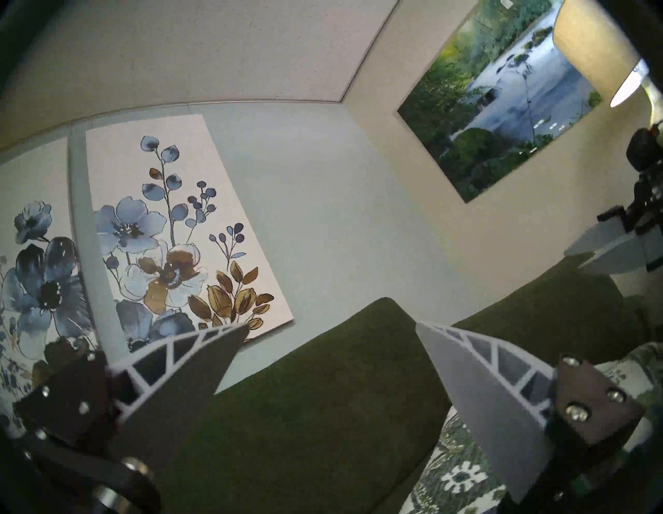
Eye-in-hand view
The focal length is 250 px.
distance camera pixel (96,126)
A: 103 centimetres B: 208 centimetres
A
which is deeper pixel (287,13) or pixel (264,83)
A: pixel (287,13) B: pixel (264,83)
B
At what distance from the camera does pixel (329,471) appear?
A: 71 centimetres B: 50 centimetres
B
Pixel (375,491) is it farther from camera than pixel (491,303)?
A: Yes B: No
B
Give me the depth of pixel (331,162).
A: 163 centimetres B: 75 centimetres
A
